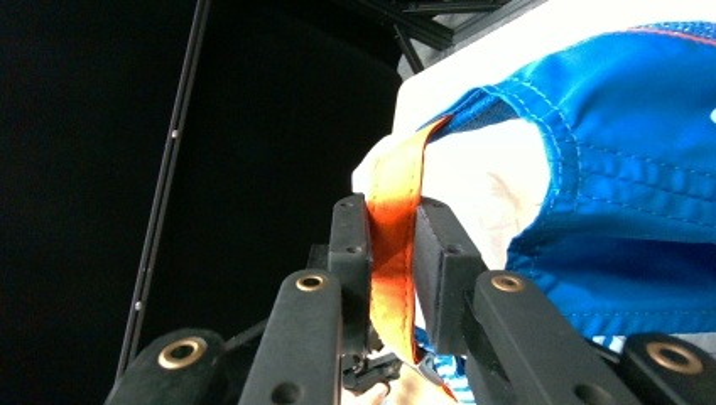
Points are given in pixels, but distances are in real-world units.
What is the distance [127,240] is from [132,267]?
8.3 cm

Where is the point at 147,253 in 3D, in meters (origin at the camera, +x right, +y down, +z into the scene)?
(-0.639, 0.158, 1.114)

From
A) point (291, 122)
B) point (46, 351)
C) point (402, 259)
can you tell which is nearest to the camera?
point (402, 259)

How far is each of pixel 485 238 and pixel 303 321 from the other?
23.4 cm

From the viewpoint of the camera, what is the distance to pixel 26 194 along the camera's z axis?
98.9 cm

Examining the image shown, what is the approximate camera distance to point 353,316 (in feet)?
0.264

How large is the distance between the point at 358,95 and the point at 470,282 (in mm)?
1478

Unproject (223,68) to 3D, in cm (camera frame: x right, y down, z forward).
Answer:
(-44.9, -45.0, 123.0)

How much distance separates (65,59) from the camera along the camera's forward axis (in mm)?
1030

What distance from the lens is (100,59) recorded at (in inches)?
42.05

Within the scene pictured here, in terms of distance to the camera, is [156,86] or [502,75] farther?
[156,86]

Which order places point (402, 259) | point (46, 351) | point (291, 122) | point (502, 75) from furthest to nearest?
point (291, 122) > point (46, 351) > point (502, 75) > point (402, 259)

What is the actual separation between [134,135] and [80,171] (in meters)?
0.175

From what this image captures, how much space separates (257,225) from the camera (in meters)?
1.279

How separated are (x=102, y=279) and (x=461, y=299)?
4.161 ft

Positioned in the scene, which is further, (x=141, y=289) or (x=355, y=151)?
(x=355, y=151)

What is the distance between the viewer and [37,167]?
1.001 metres

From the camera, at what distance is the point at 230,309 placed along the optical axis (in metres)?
1.235

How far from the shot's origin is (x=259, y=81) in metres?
1.286

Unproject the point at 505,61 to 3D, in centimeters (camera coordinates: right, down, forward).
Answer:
(21.1, -20.0, 52.1)

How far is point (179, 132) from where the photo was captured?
115.5cm

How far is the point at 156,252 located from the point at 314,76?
2.696 ft

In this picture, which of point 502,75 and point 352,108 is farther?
point 352,108
